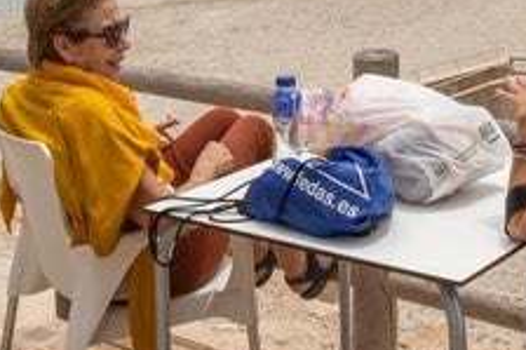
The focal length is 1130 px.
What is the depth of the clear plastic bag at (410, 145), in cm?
248.6
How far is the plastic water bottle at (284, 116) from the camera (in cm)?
274.4
